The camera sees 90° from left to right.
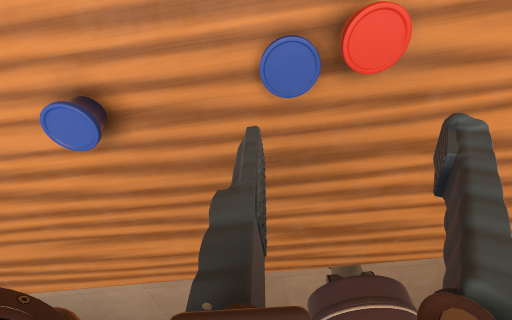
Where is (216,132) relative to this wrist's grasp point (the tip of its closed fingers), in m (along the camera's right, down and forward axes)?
(-0.069, -0.032, 0.209)

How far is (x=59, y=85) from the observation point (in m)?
0.365

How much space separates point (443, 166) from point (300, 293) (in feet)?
8.028

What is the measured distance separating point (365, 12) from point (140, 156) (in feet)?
1.263

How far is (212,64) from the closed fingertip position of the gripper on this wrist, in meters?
0.198

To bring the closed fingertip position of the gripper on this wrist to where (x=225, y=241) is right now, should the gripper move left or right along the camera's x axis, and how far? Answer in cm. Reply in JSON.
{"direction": "left", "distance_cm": 1.8}

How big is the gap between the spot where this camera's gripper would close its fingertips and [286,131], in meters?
0.215

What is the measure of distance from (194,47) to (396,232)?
54.5cm

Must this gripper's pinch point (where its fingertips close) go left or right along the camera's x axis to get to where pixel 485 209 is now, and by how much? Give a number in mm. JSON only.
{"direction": "right", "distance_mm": 85}

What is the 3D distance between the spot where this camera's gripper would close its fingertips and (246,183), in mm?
72

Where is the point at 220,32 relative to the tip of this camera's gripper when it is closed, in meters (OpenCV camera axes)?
(-0.050, -0.149, 0.122)

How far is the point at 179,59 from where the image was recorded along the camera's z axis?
34.5 centimetres

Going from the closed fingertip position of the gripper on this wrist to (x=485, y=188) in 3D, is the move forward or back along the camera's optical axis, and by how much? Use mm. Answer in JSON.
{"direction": "back", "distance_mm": 92}

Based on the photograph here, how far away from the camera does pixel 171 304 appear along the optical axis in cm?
238.3

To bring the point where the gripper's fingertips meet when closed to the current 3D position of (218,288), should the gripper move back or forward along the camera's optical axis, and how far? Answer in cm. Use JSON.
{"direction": "back", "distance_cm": 11.4}

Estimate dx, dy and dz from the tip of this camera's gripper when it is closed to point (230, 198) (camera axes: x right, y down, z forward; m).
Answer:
(-0.018, 0.031, -0.076)

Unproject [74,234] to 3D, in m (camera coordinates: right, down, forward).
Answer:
(-0.398, 0.163, 0.565)

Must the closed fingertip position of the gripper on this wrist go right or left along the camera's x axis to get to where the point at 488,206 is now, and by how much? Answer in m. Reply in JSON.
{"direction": "right", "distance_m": 0.087}

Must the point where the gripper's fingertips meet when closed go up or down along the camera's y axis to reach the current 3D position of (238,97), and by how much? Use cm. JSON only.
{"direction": "up", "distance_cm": 8.0}

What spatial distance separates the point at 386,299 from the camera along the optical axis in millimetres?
631
